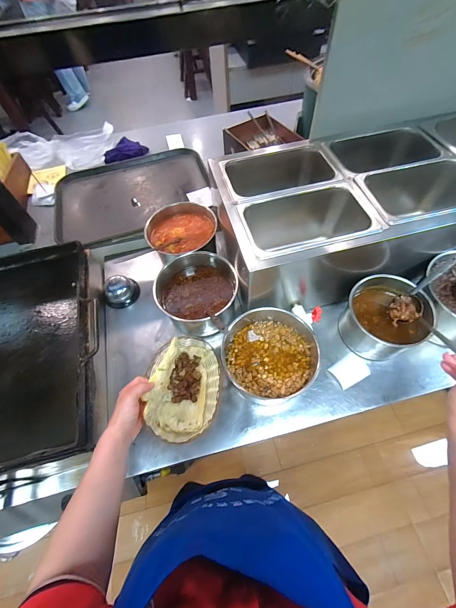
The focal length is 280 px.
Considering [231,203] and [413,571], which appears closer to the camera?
[231,203]

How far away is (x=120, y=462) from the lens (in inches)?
16.68

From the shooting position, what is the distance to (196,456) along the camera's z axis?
545 millimetres

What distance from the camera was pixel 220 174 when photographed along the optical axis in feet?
2.082

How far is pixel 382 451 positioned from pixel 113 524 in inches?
42.89

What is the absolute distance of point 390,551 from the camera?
0.951 metres

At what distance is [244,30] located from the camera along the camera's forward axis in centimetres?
123.6

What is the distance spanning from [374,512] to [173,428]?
0.956 metres

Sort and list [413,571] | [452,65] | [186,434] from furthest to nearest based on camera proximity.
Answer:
[452,65] → [413,571] → [186,434]

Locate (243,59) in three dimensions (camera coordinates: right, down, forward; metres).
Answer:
(0.074, -1.174, 1.329)

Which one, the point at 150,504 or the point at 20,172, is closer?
the point at 20,172

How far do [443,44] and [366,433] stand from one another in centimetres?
151.6

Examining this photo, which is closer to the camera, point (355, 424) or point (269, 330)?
point (269, 330)

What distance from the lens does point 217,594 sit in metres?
0.218

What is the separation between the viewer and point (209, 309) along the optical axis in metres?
0.639

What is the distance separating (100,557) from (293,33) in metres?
1.743

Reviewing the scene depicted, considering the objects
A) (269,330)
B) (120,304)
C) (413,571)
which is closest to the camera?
(269,330)

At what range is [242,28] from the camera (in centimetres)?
123.1

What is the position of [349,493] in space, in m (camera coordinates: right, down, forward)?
(0.483, 0.751, 1.097)

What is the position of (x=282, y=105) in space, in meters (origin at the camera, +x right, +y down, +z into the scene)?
(0.184, -0.662, 0.923)

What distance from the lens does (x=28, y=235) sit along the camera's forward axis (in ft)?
2.440

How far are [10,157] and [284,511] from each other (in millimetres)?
1197

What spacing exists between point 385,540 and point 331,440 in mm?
344
